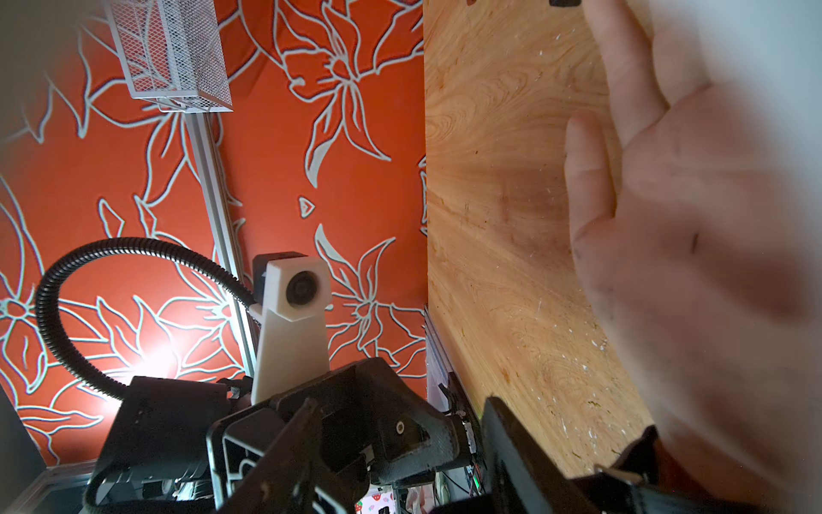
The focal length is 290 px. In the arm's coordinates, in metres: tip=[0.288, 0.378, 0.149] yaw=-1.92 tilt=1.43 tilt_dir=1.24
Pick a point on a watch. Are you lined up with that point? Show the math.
Watch: pixel (644, 485)
Going straight down, the gripper lands at: (745, 368)
Error right in the image: about 0.027 m (measured parallel to the ground, though from here the point appears left of the landing spot)
Error up in the image: about -0.001 m
Image right, in the arm's axes = (cos(yaw), sin(yaw)) = (cos(-1.92), sin(-1.92)) = (-0.342, -0.940)
Image up, in the arm's axes = (-sin(yaw), cos(yaw)) = (0.940, -0.342)
Move = error right * image right + error up * image up = 0.027 * (-0.342, -0.940) + (-0.001) * (0.940, -0.342) = (-0.010, -0.025) m
Goal = tip + move = (0.288, 0.378) + (-0.010, -0.025) = (0.278, 0.353) m
Distance to move = sqrt((-0.010)^2 + (-0.025)^2) = 0.027 m
Lined up (within 0.02 m)? 0.027 >= 0.02, so no
